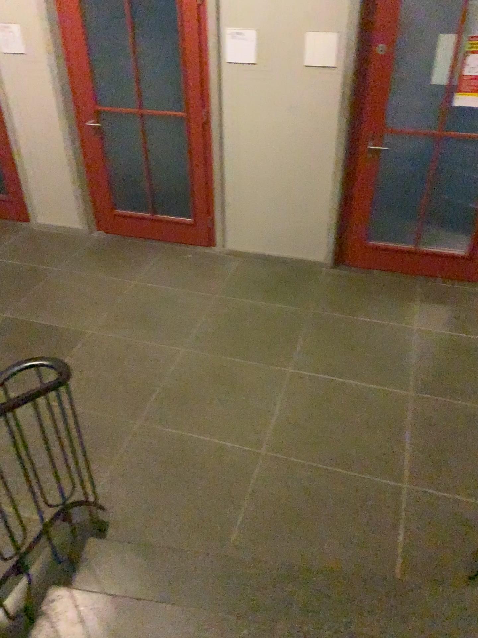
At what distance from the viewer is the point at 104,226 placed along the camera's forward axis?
481 centimetres

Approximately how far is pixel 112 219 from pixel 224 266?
1.19m

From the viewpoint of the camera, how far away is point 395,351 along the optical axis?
3488 millimetres

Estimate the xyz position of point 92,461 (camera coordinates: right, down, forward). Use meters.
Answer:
(-0.78, 0.79, 2.82)

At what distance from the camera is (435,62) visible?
339 cm

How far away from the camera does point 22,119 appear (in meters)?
4.39

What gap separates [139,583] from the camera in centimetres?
205

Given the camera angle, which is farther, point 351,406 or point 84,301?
point 84,301

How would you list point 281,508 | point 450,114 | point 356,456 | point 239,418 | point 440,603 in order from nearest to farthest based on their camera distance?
point 440,603 < point 281,508 < point 356,456 < point 239,418 < point 450,114

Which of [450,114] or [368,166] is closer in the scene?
[450,114]

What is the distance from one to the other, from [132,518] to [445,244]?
2.98 meters

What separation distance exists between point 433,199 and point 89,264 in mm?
2788

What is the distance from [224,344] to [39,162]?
244 centimetres

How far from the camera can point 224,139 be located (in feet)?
13.2

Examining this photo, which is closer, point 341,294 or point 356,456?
point 356,456

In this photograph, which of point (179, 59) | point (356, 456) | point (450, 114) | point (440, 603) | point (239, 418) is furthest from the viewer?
point (179, 59)

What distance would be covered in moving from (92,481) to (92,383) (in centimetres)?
76

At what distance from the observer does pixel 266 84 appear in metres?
3.70

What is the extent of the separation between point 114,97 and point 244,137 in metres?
1.10

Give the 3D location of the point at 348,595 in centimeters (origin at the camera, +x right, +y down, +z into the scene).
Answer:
(43, 110, 206)

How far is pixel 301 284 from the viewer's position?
4.18 metres

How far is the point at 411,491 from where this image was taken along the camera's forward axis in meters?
2.62

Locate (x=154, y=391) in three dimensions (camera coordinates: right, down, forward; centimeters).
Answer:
(-51, 48, 322)
